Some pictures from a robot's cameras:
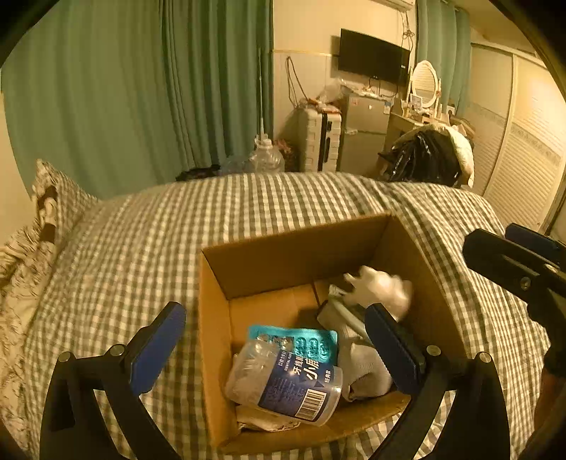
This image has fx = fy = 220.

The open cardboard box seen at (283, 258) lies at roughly 23.8 centimetres from the camera.
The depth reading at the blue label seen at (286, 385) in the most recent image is 13.7 centimetres.
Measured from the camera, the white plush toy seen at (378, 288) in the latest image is 19.6 centimetres away.
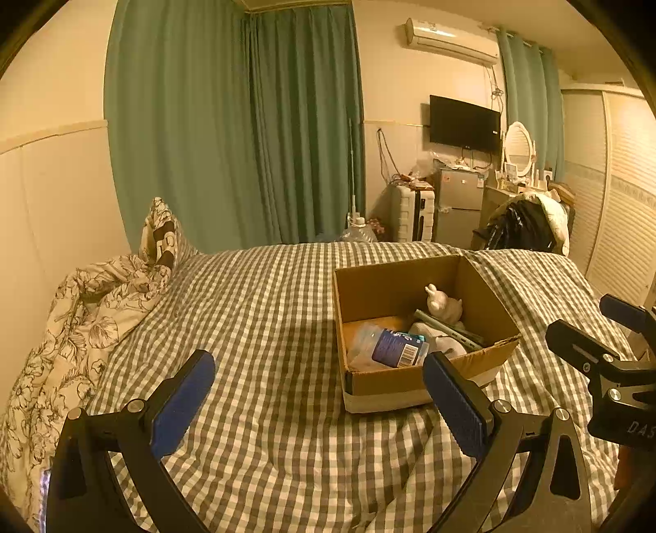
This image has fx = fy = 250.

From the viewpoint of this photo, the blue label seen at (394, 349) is 26.6 centimetres away.
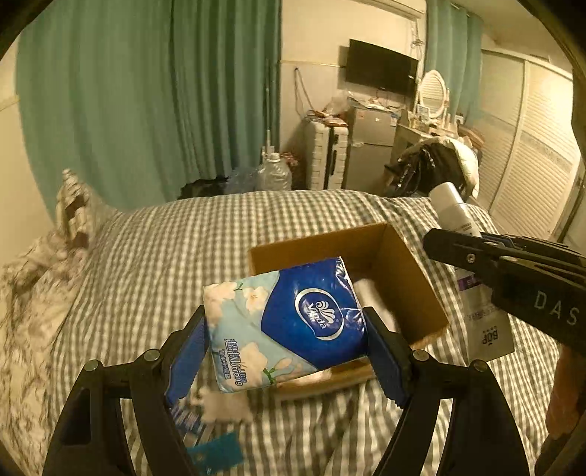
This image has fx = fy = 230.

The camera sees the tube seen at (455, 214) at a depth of 11.1 centimetres.
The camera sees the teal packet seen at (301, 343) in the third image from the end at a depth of 20.9 centimetres.
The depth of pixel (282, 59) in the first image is 138.3 centimetres.
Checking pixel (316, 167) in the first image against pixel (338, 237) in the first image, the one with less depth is pixel (338, 237) in the first image.
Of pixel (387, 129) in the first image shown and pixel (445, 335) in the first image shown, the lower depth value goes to pixel (445, 335) in the first image shown.
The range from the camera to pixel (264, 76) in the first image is 152.2 centimetres.
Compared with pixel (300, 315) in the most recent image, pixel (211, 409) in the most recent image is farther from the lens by 11.6 centimetres.
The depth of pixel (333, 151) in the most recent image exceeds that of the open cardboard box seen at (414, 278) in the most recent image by 138.5 centimetres.
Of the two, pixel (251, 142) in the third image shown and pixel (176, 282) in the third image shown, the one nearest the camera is pixel (176, 282) in the third image shown.
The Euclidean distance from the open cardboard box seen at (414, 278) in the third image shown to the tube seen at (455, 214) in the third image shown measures 19.9 centimetres.
